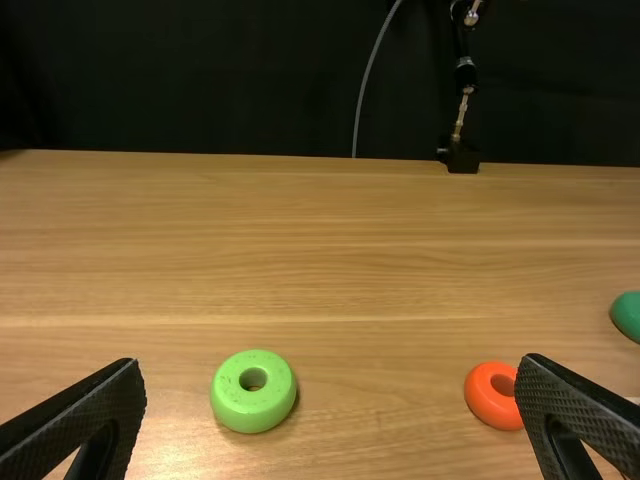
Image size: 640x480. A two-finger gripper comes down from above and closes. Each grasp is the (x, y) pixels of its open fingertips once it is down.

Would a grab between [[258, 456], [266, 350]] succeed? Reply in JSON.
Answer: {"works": true}

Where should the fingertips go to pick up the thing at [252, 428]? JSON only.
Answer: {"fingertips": [[194, 403], [311, 389]]}

